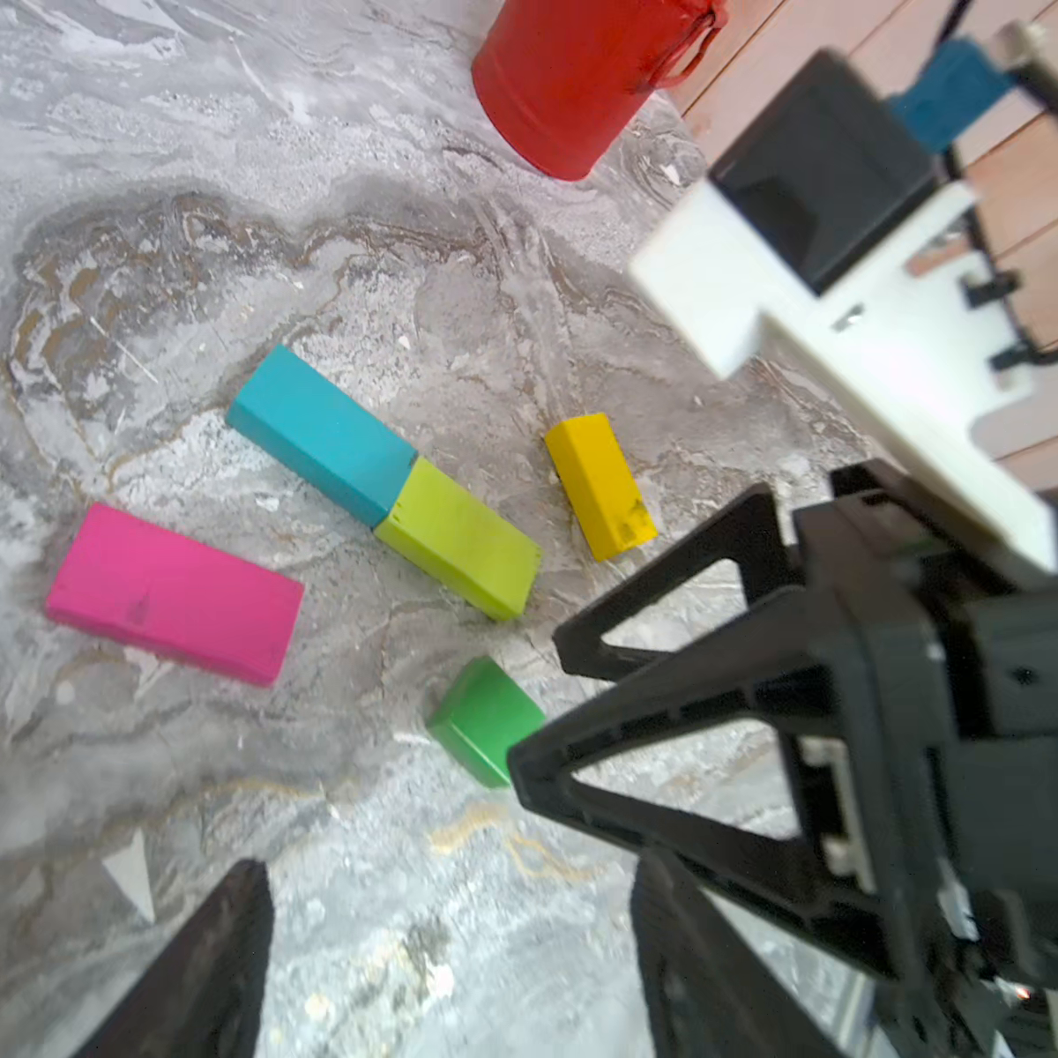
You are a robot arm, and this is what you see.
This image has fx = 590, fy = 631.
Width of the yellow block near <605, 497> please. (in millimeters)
32mm, roughly.

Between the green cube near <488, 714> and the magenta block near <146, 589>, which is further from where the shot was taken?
I think the green cube.

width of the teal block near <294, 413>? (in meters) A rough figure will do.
Approximately 0.03m.

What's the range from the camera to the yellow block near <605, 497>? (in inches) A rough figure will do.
The yellow block near <605, 497> sits about 10in away.

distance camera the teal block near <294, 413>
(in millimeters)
193mm from the camera.

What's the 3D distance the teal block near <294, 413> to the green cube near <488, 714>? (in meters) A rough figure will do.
Looks like 0.11m.

